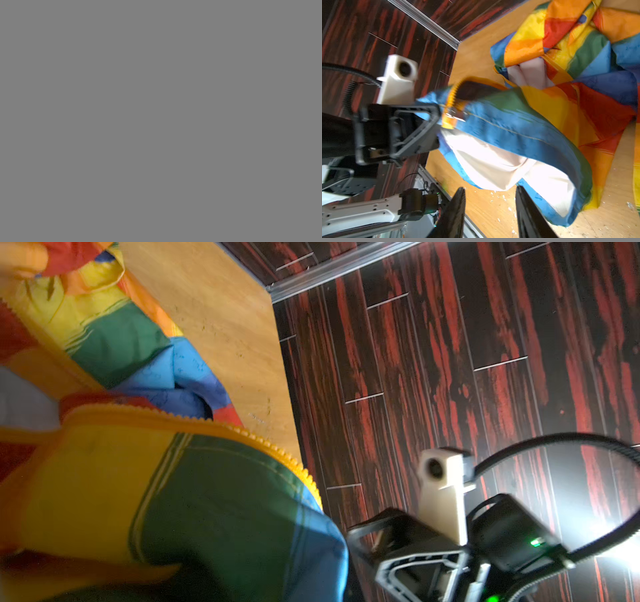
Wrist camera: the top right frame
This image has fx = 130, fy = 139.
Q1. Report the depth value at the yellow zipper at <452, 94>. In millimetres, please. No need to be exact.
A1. Roughly 152 mm.

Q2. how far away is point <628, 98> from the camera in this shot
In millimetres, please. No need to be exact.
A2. Roughly 195 mm.

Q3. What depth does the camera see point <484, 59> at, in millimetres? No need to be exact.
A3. Roughly 567 mm.

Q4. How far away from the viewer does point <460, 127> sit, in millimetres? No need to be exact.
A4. Roughly 147 mm.

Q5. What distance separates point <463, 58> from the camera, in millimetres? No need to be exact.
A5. Roughly 717 mm.

